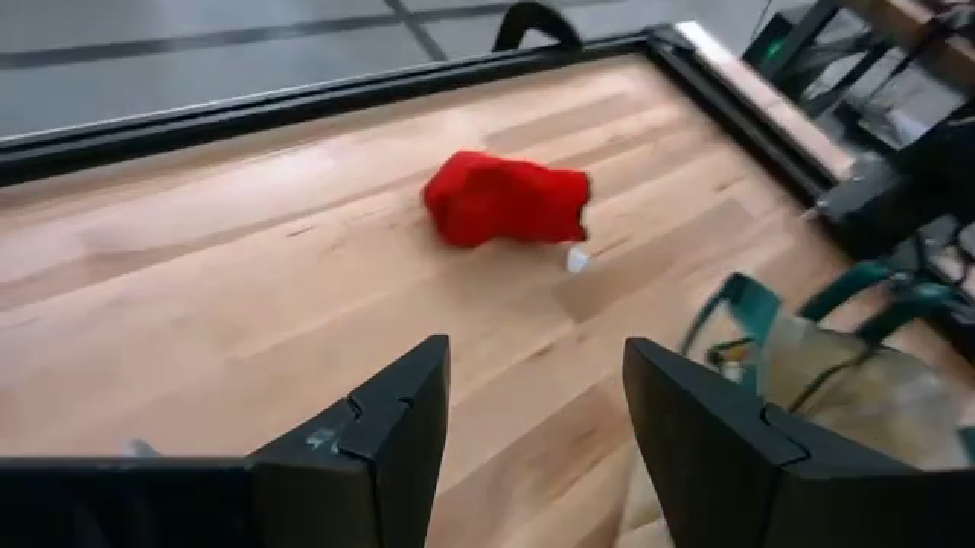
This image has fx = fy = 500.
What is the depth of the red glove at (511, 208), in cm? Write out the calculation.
Real size: about 13.1 cm
Endpoints: (422, 191), (582, 222)
Size in pixels = sqrt((582 - 422)^2 + (222 - 191)^2) = 163 px
Depth = focal length * real size / size in pixels = 500 * 13.1 / 163 = 40.2 cm
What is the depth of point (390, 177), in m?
0.423
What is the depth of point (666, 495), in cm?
8.5
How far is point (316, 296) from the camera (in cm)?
34.4
